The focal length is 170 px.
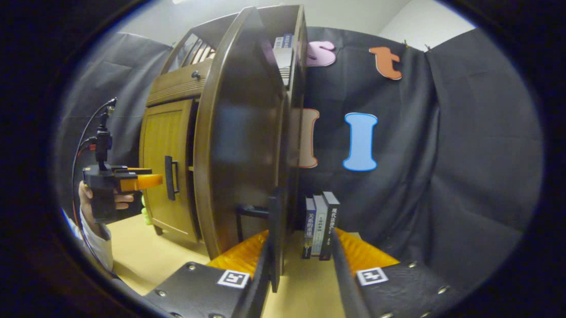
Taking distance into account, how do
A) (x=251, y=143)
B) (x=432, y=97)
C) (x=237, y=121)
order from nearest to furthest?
(x=237, y=121) → (x=251, y=143) → (x=432, y=97)

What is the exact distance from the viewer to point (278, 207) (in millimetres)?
111

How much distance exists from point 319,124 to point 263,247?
2.297 feet

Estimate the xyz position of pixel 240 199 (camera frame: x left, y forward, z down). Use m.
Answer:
(0.037, 0.133, 0.038)

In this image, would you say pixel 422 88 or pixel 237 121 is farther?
pixel 422 88

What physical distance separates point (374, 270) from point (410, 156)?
85.6 centimetres

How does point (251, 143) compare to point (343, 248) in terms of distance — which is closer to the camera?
point (343, 248)

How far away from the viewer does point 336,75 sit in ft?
2.26

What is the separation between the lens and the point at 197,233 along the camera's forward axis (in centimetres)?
43.9

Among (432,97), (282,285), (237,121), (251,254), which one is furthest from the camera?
(432,97)

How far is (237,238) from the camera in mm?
118

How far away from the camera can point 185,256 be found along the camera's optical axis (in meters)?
0.43

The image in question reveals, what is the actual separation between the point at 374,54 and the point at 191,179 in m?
1.10

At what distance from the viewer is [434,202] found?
1.862ft

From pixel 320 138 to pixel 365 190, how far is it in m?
0.36

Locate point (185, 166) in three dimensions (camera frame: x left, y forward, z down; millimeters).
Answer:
(282, 411, 23)

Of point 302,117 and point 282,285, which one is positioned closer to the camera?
point 282,285

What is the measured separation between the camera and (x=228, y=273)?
0.06 metres

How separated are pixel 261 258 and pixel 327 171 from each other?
69.3 cm

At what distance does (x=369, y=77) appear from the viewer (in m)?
0.66

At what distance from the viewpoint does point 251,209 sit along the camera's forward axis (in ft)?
0.39

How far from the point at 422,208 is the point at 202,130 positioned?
106.6cm

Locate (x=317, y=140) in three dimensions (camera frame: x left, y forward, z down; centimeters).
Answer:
(-15.9, 73.8, -9.8)
